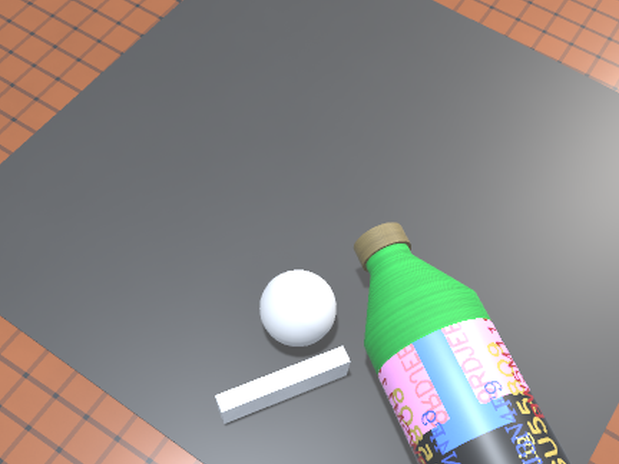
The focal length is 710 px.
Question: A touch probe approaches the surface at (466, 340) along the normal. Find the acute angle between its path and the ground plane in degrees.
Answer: 82

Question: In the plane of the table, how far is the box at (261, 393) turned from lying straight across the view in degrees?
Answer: 24

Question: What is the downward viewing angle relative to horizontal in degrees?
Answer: 58

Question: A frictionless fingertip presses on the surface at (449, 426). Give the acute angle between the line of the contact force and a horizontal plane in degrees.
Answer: 52

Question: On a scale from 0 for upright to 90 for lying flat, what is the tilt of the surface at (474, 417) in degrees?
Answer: 74

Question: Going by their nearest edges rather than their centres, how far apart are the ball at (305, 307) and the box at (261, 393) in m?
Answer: 0.009

